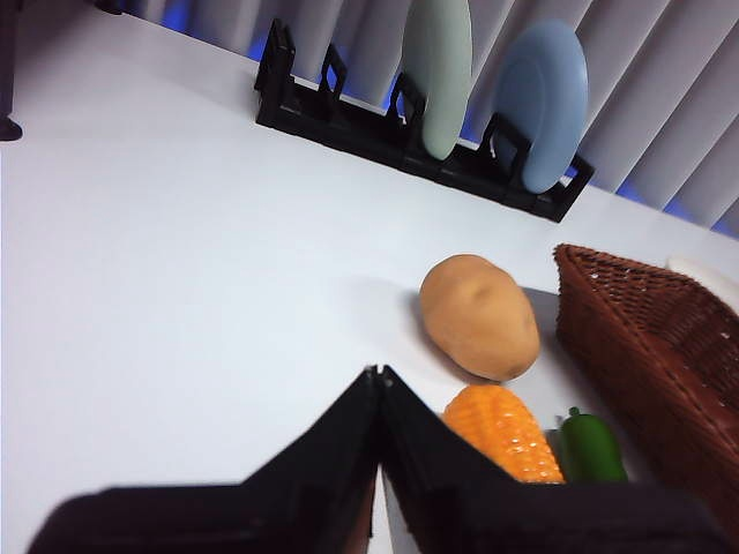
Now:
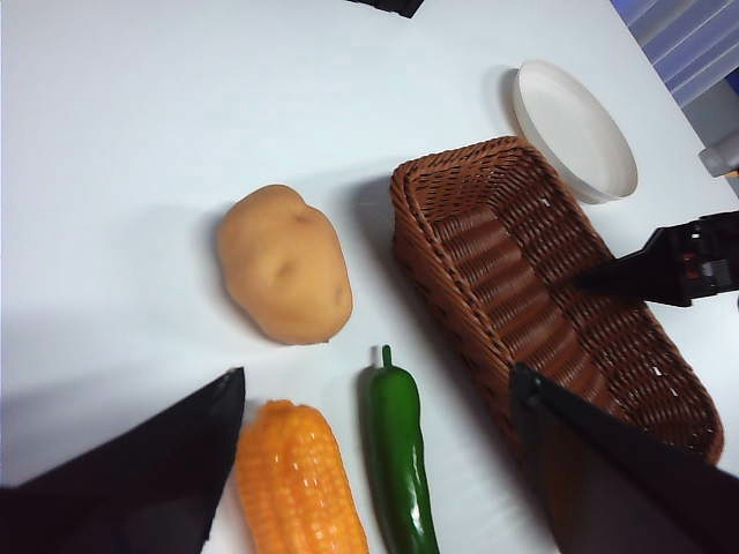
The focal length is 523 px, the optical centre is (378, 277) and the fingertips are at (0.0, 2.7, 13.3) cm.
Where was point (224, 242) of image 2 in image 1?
[426, 289]
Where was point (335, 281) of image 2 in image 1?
[523, 312]
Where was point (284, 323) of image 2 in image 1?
[480, 339]
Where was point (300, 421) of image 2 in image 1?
[502, 390]
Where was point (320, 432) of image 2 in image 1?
[522, 406]
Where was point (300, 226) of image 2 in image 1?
[491, 271]
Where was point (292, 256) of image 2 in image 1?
[487, 284]
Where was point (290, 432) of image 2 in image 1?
[495, 393]
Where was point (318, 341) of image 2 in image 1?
[507, 367]
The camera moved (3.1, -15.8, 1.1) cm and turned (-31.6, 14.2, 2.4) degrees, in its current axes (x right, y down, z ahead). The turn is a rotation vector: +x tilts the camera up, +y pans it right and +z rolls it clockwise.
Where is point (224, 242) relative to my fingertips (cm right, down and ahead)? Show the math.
Same point in image 1: (426, 289)
Lens distortion: small
Without the rotation = (426, 289) rotated by (31.6, -14.2, -2.4) degrees = (283, -31)
Parallax in y = -31 − 242 = -273 px
Pixels from centre = -31 − 277 = -308 px
Depth = (focal length × move down − pixels from centre × move ahead) ÷ parallax = (523 × (-15.8) − (-308) × 1.1) ÷ (-273) = (-8263.4 − (-338.8)) ÷ (-273) = -7924.6 ÷ (-273) = 29.0 cm
Right of the camera = (x − centre x) × depth ÷ focal length = (224 − 378) × 29.0 ÷ 523 = -8.5 cm
Down from the camera = (y − centre y) × depth ÷ focal length = (242 − 277) × 29.0 ÷ 523 = -1.9 cm
Offset = (right, down, depth) − fingertips = (-8.5, -1.9, 29.0) − (0.0, 2.7, 13.3) = (-8.5, -4.6, 15.7) cm
Between the fingers? no
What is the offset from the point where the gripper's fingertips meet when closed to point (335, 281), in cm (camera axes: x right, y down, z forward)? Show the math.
Same point in image 1: (523, 312)
Lens distortion: small
Without the rotation = (523, 312) rotated by (31.6, -14.2, -2.4) degrees = (391, 1)
Parallax in y = 1 − 281 = -280 px
Pixels from centre = 1 − 277 = -276 px
Depth = (focal length × move down − pixels from centre × move ahead) ÷ parallax = (523 × (-15.8) − (-276) × 1.1) ÷ (-280) = (-8263.4 − (-303.6)) ÷ (-280) = -7959.8 ÷ (-280) = 28.4 cm
Right of the camera = (x − centre x) × depth ÷ focal length = (335 − 378) × 28.4 ÷ 523 = -2.3 cm
Down from the camera = (y − centre y) × depth ÷ focal length = (281 − 277) × 28.4 ÷ 523 = 0.2 cm
Offset = (right, down, depth) − fingertips = (-2.3, 0.2, 28.4) − (0.0, 2.7, 13.3) = (-2.3, -2.5, 15.1) cm
Between the fingers? no
